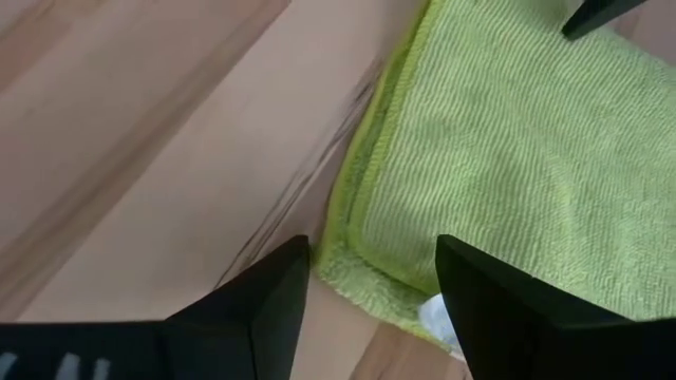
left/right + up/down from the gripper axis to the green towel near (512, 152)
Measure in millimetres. 55 mm to the right and 24 mm up
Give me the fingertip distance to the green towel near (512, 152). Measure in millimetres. 67 mm
